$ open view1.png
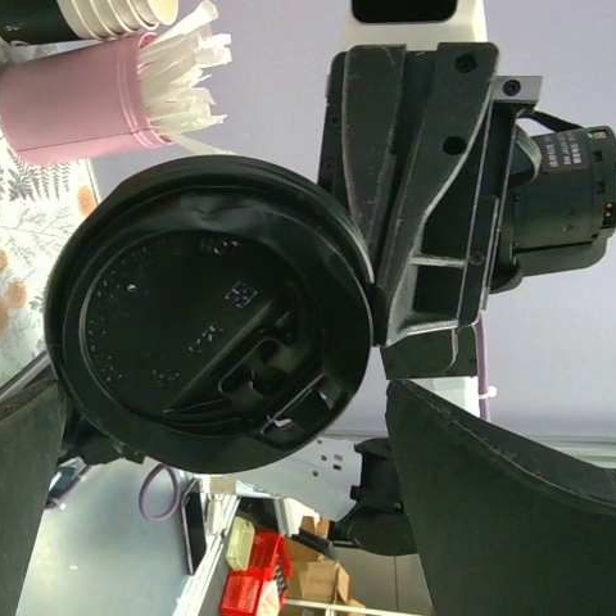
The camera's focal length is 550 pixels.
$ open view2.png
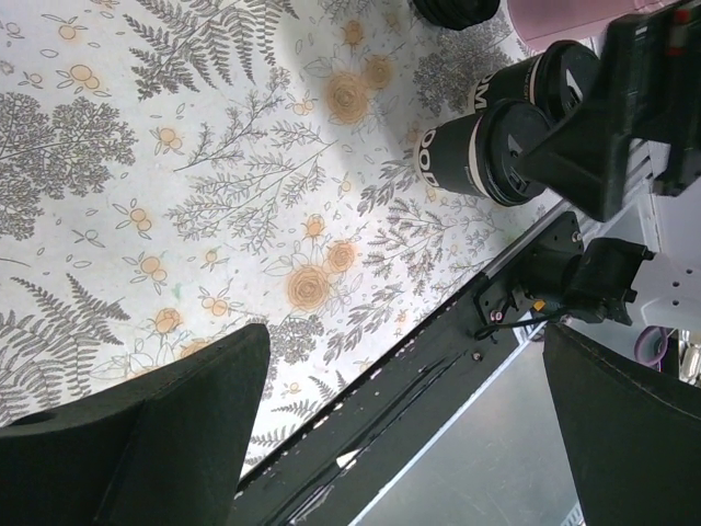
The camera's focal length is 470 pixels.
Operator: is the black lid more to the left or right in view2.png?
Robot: right
